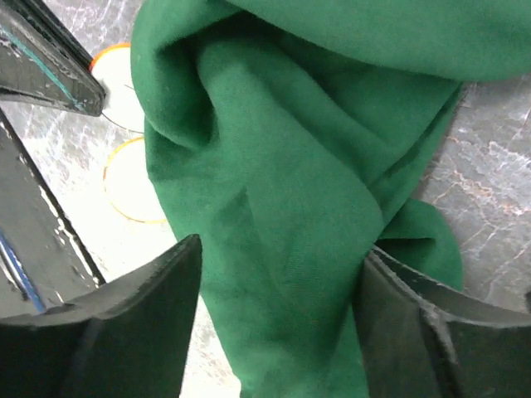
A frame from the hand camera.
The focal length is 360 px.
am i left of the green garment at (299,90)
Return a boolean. true
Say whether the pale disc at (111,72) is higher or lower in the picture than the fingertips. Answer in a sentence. The pale disc at (111,72) is higher in the picture.
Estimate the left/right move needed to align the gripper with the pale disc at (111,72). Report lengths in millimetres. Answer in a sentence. The horizontal offset in the image from the tool tip to the pale disc at (111,72) is 65 millimetres to the left.
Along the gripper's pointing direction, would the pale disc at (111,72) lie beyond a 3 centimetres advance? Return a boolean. true
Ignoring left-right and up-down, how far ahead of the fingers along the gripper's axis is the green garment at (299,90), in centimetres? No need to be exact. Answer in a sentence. Only counting the approach direction, the green garment at (299,90) is forward of the fingertip plane by 4 centimetres.
